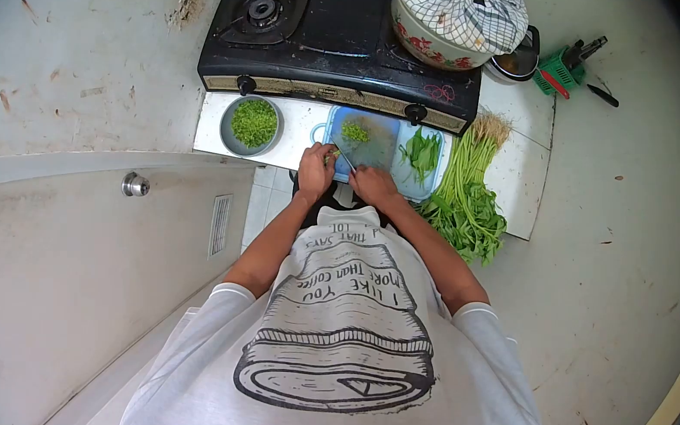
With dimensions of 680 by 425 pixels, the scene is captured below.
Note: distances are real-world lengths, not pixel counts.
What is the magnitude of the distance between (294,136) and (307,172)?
0.167m

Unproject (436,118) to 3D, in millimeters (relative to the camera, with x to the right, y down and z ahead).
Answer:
(237, -231, 593)

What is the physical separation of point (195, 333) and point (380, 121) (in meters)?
0.606

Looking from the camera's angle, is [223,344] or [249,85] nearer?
[223,344]

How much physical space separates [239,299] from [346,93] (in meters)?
0.497

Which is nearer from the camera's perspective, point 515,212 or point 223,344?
point 223,344

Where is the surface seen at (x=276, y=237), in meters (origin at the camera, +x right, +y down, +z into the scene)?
(-0.112, 0.043, 0.460)

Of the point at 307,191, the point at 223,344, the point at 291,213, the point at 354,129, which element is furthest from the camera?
the point at 354,129

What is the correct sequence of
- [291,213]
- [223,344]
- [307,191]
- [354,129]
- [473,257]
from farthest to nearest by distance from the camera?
1. [473,257]
2. [354,129]
3. [307,191]
4. [291,213]
5. [223,344]

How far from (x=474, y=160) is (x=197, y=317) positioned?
696 mm

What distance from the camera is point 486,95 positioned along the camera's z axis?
0.632 m

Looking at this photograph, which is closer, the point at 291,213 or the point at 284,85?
the point at 291,213

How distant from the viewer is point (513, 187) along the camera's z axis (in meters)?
0.673

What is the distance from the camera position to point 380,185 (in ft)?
1.880

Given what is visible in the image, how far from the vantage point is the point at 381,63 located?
531 millimetres

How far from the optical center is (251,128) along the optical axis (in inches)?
25.20

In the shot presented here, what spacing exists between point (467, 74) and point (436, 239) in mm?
406

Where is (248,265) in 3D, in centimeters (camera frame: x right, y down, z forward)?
(-14.3, 8.2, 39.2)

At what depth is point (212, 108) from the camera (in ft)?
2.230

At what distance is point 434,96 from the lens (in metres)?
0.540

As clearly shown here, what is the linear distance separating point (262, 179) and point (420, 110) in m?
1.164

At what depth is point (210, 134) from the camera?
2.289 ft

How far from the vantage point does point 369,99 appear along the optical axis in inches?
23.39
